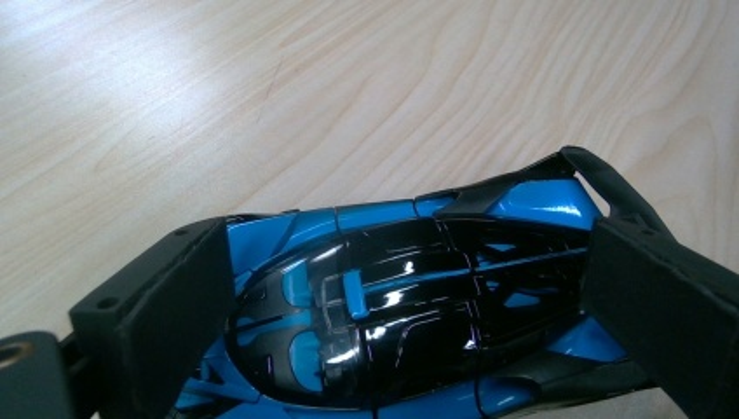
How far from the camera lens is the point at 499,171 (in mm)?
155

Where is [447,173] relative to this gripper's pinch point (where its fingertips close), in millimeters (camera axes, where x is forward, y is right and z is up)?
(40, 22, 22)

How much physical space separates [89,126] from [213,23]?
0.08 metres

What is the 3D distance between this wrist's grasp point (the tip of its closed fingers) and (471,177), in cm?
5.4

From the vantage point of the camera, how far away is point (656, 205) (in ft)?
0.49

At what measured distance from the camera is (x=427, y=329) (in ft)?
0.28

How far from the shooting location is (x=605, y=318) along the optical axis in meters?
0.08

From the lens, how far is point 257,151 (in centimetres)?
15.3

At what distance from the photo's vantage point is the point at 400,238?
0.10 m

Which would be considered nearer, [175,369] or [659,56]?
[175,369]

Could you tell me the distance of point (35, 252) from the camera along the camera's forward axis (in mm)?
125

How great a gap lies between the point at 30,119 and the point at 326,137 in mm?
122

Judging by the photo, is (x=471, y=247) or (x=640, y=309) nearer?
(x=640, y=309)

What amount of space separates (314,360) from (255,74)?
0.457 feet

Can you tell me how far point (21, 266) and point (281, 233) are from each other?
91 millimetres

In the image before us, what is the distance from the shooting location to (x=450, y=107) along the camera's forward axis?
0.569ft

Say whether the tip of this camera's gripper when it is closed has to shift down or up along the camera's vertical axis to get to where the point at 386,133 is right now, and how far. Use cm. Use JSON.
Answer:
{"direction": "up", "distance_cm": 4.0}

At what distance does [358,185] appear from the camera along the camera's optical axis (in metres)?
0.15

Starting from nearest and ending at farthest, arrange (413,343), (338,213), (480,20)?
1. (413,343)
2. (338,213)
3. (480,20)

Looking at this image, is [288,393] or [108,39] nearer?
[288,393]

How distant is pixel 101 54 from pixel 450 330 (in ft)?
0.65

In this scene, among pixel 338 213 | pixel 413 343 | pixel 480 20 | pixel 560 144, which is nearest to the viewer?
pixel 413 343

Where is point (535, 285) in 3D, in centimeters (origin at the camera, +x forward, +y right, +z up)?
(9.6, 4.2, -1.9)

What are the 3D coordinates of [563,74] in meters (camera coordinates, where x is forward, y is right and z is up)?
(0.191, 0.099, 0.069)

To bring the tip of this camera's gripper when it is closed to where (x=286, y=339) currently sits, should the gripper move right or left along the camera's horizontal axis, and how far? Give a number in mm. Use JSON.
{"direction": "left", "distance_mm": 30}

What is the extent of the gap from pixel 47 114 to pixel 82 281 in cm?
8.3

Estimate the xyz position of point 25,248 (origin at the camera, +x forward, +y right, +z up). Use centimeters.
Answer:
(12.6, -11.5, -1.3)
